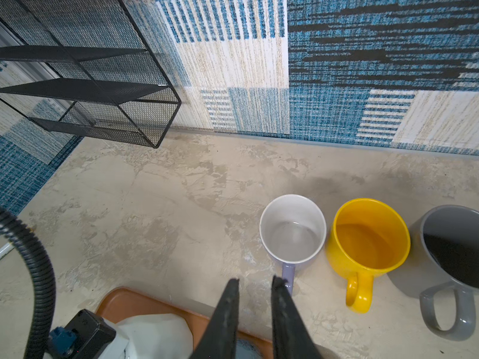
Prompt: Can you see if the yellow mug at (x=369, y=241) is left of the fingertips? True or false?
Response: false

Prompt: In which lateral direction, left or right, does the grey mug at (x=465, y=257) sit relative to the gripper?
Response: Right, no doubt.

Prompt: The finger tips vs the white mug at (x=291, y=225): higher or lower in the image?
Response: In the image, the finger tips appear lower than the white mug at (x=291, y=225).

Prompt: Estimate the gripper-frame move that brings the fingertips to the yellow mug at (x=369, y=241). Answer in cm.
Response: It's 17.9 cm right, 13.6 cm down and 17.3 cm forward.

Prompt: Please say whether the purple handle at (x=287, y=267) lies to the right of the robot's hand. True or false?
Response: true

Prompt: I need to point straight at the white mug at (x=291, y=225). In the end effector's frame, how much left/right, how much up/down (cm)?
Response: Aligning the claw with the white mug at (x=291, y=225) in the gripper's frame takes 6.5 cm right and 13.7 cm down.

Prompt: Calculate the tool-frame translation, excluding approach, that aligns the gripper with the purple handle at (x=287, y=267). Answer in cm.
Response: Move 4.2 cm right and 11.8 cm down.

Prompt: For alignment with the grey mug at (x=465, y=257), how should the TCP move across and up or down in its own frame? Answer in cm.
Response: The sideways and vertical offset from the gripper's axis to the grey mug at (x=465, y=257) is 25.5 cm right and 10.3 cm down.

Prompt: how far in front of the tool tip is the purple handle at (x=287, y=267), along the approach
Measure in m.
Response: 0.114 m more.

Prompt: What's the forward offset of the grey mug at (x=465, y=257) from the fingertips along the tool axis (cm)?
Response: The grey mug at (x=465, y=257) is 11.2 cm ahead.

